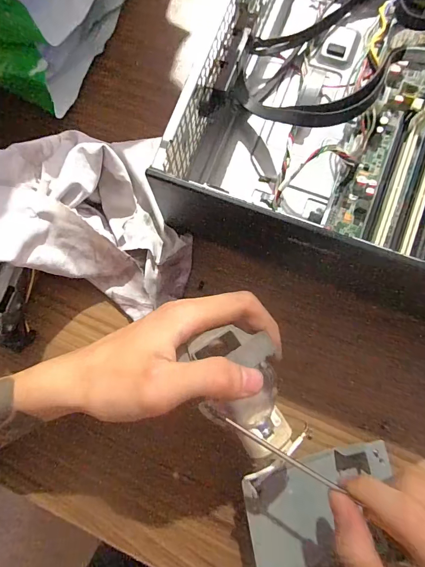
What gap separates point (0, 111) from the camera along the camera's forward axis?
267mm

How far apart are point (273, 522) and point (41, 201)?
266 mm

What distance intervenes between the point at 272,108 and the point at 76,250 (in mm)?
205

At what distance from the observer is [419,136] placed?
0.294 m

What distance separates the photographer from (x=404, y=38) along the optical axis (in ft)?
1.028

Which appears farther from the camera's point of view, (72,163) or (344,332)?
(344,332)

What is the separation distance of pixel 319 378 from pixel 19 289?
24.2 cm

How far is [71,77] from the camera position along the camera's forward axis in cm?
28.9

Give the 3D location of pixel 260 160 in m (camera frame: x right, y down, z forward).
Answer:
(0.040, -0.105, 0.304)

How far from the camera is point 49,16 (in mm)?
252

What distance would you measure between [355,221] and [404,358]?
11.0 cm

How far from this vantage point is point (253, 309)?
0.735ft

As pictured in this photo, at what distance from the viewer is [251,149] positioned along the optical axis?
0.306m

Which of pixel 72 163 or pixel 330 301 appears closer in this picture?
pixel 72 163

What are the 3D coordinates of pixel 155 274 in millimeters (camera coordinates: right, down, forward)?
(-46, -7, 278)

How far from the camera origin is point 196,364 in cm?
18.4

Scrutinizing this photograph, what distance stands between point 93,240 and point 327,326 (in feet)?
0.627

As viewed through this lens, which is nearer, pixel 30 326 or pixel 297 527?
pixel 297 527

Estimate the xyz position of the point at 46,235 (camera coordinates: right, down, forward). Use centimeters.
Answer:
(-11.8, -3.4, 24.4)

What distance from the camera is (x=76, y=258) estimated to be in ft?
0.848

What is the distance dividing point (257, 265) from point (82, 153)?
157mm
